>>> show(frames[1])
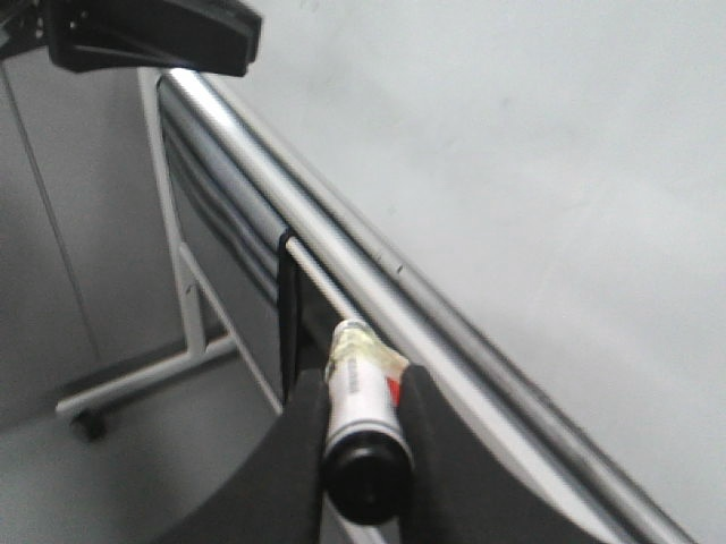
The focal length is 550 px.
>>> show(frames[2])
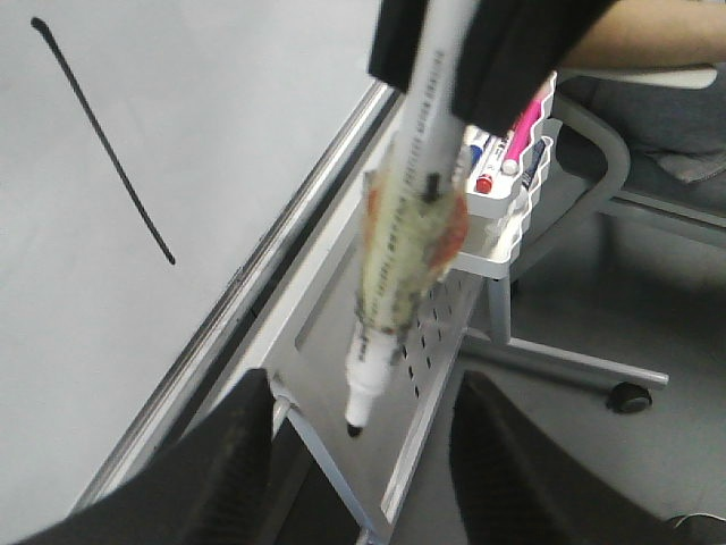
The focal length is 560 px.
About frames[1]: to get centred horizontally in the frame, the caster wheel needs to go right.
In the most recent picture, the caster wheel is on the right.
